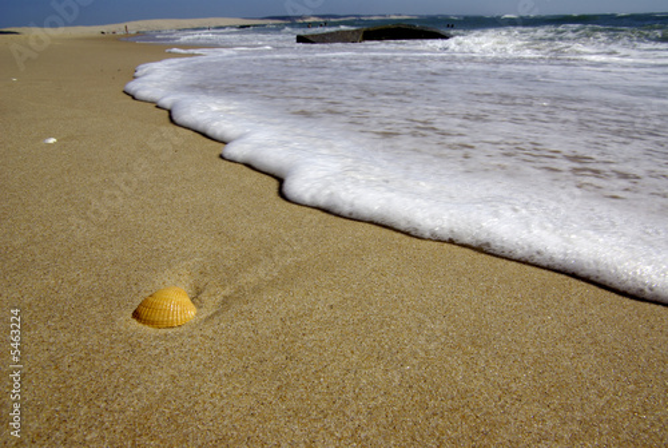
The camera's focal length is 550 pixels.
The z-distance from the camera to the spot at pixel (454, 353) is 31.9 centimeters.
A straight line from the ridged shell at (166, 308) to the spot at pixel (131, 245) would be 6.3 centimeters long.
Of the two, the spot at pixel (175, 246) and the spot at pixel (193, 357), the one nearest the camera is the spot at pixel (193, 357).
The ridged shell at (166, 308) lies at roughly 32.6 centimeters from the camera.
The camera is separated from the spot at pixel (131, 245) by 36.4 centimeters.
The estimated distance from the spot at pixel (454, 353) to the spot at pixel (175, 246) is 19.1 centimeters.
